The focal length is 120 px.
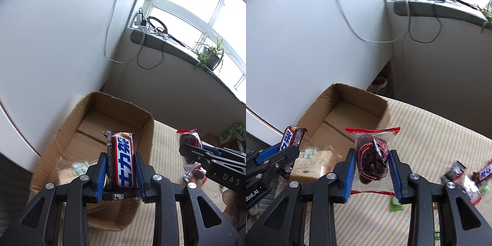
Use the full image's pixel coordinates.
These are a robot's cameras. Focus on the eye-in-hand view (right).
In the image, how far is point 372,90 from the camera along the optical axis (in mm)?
655

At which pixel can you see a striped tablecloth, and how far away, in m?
(430, 139), 0.232 m

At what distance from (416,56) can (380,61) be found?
18.3 cm

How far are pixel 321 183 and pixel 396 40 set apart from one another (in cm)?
63.3

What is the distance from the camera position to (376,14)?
34.7 cm

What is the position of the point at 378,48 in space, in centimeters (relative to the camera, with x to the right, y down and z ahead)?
(4.1, -32.2, 46.4)

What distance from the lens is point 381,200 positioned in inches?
7.80

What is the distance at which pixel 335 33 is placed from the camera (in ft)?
0.87

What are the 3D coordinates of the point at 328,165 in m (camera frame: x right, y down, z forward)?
(-0.071, 0.076, 0.202)

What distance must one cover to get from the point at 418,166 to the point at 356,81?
1.163ft

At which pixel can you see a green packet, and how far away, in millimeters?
(395, 203), 187 millimeters

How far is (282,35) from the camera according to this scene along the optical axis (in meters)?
0.16

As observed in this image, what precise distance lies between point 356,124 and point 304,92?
156 millimetres

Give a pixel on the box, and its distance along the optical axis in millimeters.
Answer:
(350,115), 300 millimeters

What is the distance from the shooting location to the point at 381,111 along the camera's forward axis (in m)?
0.26

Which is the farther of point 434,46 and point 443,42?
point 434,46

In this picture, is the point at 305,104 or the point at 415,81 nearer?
the point at 305,104

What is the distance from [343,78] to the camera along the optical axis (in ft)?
1.23

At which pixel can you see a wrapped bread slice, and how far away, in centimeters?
[314, 165], 19.6 centimeters

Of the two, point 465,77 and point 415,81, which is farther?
point 415,81

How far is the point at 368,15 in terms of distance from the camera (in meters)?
0.32
